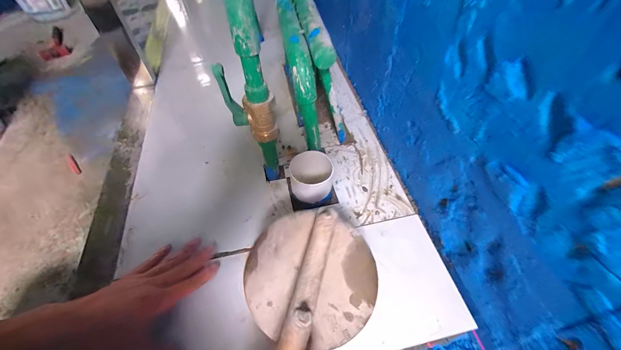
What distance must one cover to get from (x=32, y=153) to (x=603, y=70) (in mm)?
1367

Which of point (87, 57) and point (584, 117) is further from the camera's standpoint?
point (87, 57)

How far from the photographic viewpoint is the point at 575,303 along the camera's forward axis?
0.781ft

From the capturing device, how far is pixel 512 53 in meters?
0.252

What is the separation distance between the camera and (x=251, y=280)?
1.044 ft

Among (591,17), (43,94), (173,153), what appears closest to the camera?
(591,17)

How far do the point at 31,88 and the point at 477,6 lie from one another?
5.574 feet

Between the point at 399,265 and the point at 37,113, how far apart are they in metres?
1.408

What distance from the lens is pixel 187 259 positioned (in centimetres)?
41.3

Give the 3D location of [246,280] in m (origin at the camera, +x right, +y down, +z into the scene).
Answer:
(-0.075, 0.122, 0.319)

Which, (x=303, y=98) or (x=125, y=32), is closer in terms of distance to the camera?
(x=303, y=98)

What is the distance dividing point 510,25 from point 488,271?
0.275m

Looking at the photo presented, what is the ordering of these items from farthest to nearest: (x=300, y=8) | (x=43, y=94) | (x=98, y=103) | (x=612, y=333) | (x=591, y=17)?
(x=43, y=94), (x=98, y=103), (x=300, y=8), (x=612, y=333), (x=591, y=17)

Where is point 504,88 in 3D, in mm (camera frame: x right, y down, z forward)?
(188, -83, 266)

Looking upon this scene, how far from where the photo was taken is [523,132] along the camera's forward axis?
0.256 metres

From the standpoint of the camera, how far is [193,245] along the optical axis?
436 mm

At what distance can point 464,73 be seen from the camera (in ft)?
1.039

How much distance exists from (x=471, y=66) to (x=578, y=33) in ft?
0.357

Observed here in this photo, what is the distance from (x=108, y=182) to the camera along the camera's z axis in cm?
54.6

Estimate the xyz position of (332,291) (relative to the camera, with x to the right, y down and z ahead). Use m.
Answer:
(0.026, 0.135, 0.319)

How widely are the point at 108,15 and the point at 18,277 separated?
922mm

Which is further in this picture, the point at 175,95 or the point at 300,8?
the point at 175,95

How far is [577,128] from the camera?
0.209 metres
